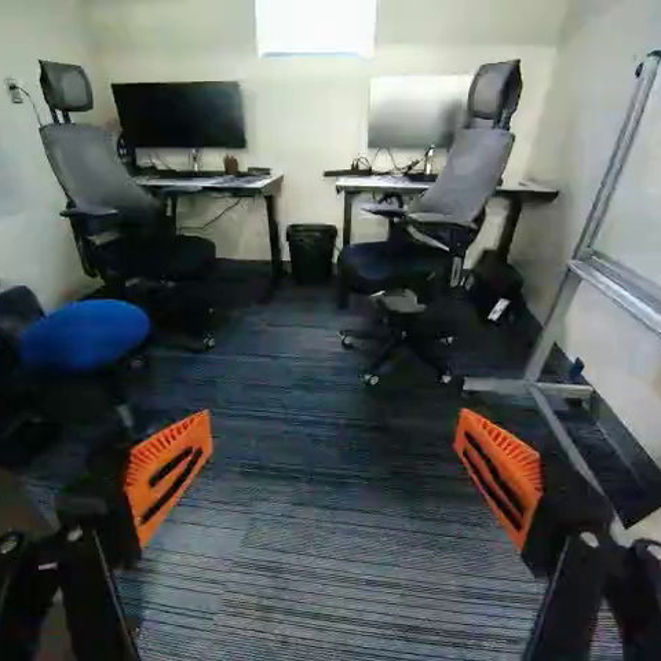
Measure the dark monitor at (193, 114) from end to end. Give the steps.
Actual span ≈ 81.0 cm
Edge pixels: (119, 114), (243, 114)
Apparent span = 243 − 119 = 124 px
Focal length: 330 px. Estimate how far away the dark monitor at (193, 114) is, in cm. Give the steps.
Depth = focal length × actual span ÷ apparent span = 330 × 81.0 ÷ 124 = 215.6 cm
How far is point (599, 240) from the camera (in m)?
1.04
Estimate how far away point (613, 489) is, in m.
1.13
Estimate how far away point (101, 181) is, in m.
1.56
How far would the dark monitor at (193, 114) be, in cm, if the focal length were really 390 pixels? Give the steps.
Depth = focal length × actual span ÷ apparent span = 390 × 81.0 ÷ 124 = 254.8 cm
